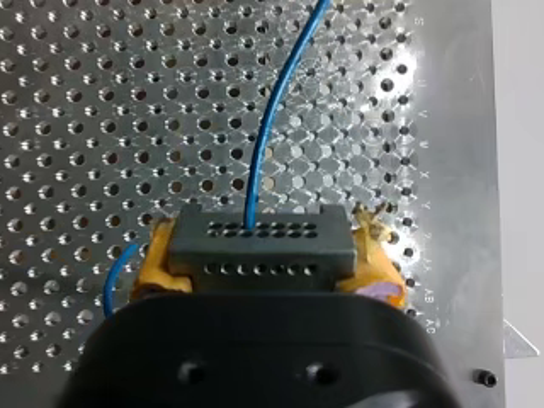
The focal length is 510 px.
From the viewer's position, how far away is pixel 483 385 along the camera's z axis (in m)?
0.35

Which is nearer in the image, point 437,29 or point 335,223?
point 335,223

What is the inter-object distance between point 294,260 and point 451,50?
0.28 metres

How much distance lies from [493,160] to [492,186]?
0.02m

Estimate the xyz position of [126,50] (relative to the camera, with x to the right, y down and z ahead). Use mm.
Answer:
(-95, -100, 336)

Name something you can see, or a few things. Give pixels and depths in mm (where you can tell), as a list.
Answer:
- blue cable (271, 107)
- perforated table (29, 128): 330 mm
- dark grey connector (259, 243)

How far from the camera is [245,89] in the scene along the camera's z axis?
34.0 centimetres

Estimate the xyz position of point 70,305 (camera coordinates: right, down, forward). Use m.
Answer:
(-0.132, 0.066, 0.332)

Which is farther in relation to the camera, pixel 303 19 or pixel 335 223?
pixel 303 19

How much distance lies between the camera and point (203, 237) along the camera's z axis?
121mm

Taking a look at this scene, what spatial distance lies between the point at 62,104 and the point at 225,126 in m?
0.11

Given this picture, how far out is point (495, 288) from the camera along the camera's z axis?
0.35 meters

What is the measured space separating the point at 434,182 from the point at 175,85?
0.18 meters

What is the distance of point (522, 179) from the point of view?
0.50 m

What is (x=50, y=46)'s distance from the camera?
1.092ft

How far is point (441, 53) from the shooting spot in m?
0.35

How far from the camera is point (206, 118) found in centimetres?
33.9
